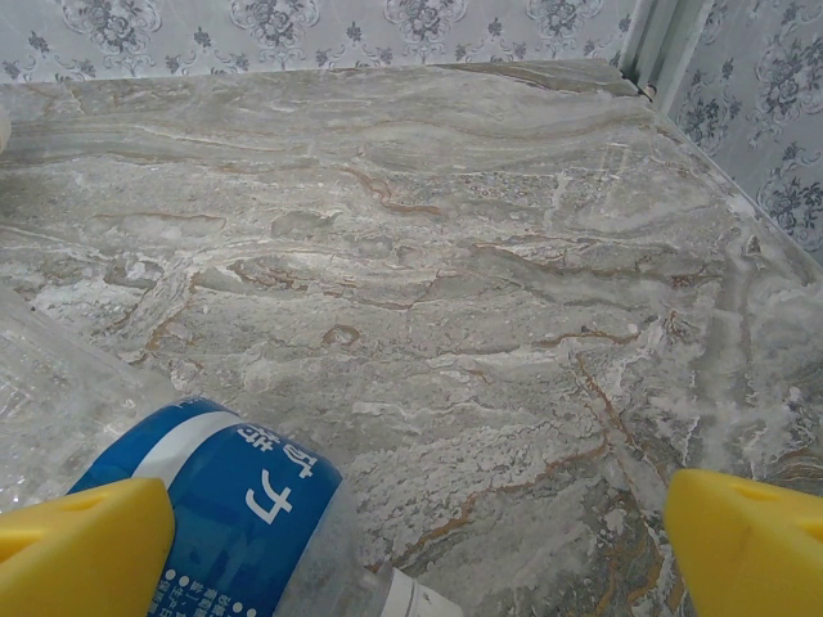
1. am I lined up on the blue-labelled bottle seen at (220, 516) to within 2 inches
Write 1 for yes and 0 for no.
1
